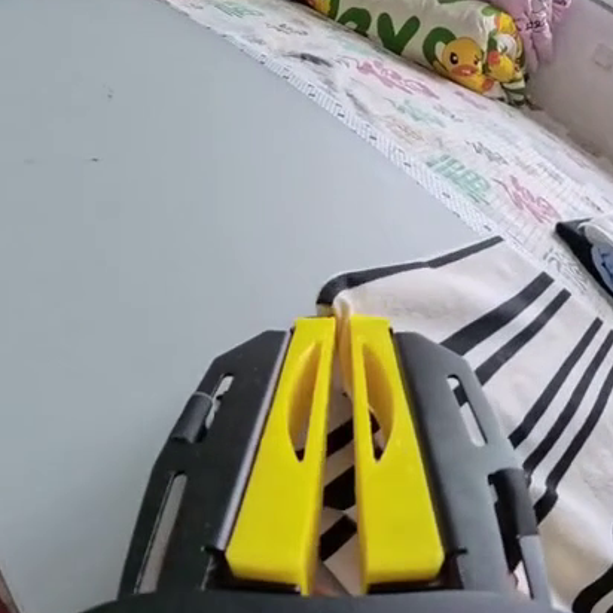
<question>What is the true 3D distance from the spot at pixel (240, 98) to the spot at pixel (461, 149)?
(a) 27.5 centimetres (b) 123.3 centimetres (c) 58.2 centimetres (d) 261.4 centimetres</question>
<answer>c</answer>
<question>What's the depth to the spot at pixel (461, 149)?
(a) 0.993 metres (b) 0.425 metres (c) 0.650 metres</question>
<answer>a</answer>
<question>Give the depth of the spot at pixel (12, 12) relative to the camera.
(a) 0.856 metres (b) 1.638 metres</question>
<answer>a</answer>
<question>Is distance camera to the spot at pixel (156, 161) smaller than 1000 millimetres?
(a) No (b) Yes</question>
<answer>b</answer>
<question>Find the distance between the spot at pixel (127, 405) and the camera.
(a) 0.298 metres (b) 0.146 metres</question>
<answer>a</answer>
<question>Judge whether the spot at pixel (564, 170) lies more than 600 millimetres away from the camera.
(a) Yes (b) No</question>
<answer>a</answer>
